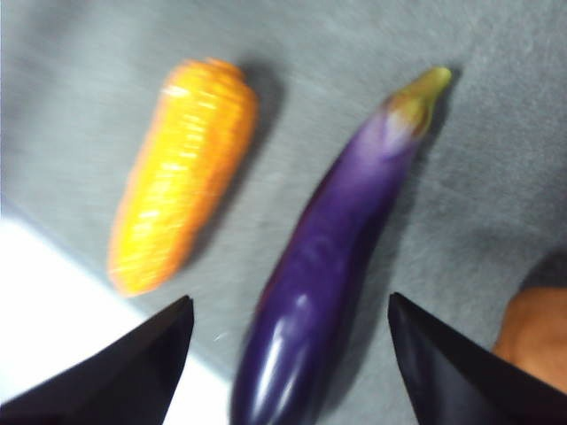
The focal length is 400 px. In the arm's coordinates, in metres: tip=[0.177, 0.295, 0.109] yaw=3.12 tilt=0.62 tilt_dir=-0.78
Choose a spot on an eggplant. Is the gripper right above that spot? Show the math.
Eggplant: pixel (328, 266)
Spot straight below the gripper: (350, 284)
Error right in the image ≈ -0.007 m
Error up in the image ≈ 0.008 m
Image right, in the arm's axes = (cos(yaw), sin(yaw)) = (cos(3.12), sin(3.12)) = (-1.000, 0.022)
Image up, in the arm's axes = (-sin(yaw), cos(yaw)) = (-0.022, -1.000)
Move = error right × image right + error up × image up = -0.007 × (-1.000, 0.022) + 0.008 × (-0.022, -1.000) = (0.007, -0.008) m
Goal = tip + move = (0.177, 0.295) + (0.007, -0.008) = (0.184, 0.287) m
Distance to move = √(0.007² + (-0.008)²) = 0.011 m
Lined up (within 0.02 m)? 0.011 < 0.02, so yes
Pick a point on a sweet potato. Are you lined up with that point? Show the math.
Sweet potato: pixel (536, 336)
Spot straight below the gripper: (350, 284)
Error right in the image ≈ 0.067 m
Error up in the image ≈ -0.011 m
Image right, in the arm's axes = (cos(yaw), sin(yaw)) = (cos(3.12), sin(3.12)) = (-1.000, 0.022)
Image up, in the arm's axes = (-sin(yaw), cos(yaw)) = (-0.022, -1.000)
Move = error right × image right + error up × image up = 0.067 × (-1.000, 0.022) + (-0.011) × (-0.022, -1.000) = (-0.067, 0.012) m
Goal = tip + move = (0.177, 0.295) + (-0.067, 0.012) = (0.110, 0.307) m
Distance to move = √((-0.067)² + 0.012²) = 0.068 m
Lined up (within 0.02 m)? 0.068 ≥ 0.02, so no
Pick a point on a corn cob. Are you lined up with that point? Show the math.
Corn cob: pixel (182, 177)
Spot straight below the gripper: (350, 284)
Error right in the image ≈ -0.086 m
Error up in the image ≈ 0.049 m
Image right, in the arm's axes = (cos(yaw), sin(yaw)) = (cos(3.12), sin(3.12)) = (-1.000, 0.022)
Image up, in the arm's axes = (-sin(yaw), cos(yaw)) = (-0.022, -1.000)
Move = error right × image right + error up × image up = -0.086 × (-1.000, 0.022) + 0.049 × (-0.022, -1.000) = (0.085, -0.051) m
Goal = tip + move = (0.177, 0.295) + (0.085, -0.051) = (0.262, 0.244) m
Distance to move = √(0.085² + (-0.051)²) = 0.099 m
Lined up (within 0.02 m)? 0.099 ≥ 0.02, so no
